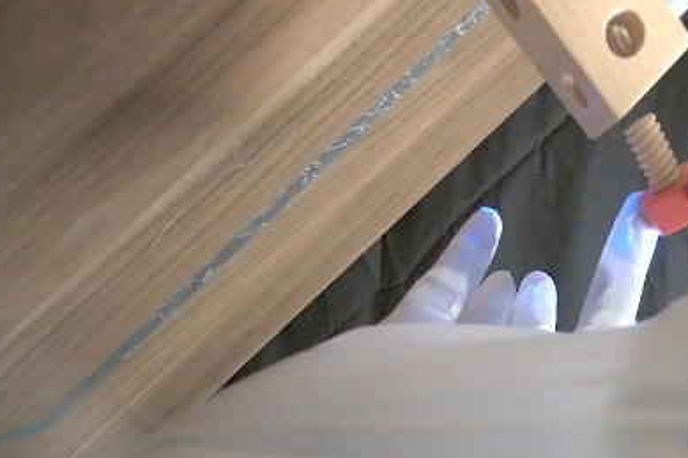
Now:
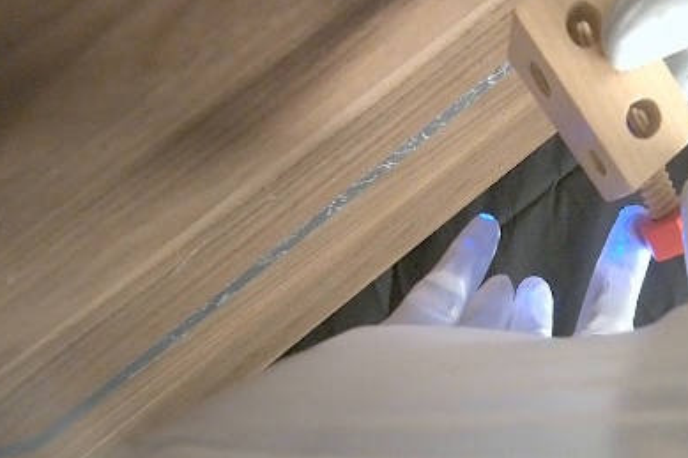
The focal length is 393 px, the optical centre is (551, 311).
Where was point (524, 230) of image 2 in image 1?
[511, 195]
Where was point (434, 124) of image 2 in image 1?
[404, 81]
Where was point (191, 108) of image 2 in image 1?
[139, 67]
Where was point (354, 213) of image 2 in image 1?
[332, 180]
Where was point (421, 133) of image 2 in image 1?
[392, 91]
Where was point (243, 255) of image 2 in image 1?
[220, 227]
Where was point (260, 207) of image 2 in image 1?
[231, 176]
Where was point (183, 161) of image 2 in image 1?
[139, 126]
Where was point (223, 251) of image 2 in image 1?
[199, 224]
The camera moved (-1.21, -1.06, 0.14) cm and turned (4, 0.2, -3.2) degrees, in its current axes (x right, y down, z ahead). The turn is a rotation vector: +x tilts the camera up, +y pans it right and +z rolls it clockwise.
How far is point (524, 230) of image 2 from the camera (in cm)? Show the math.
Same point in image 1: (511, 195)
Lens distortion: small, but non-square pixels can throw off triangulation
Depth by eye ≈ 56.5 cm
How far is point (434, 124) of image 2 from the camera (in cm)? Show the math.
Same point in image 1: (404, 81)
Lens distortion: small, but non-square pixels can throw off triangulation
Depth by eye ≈ 30.0 cm
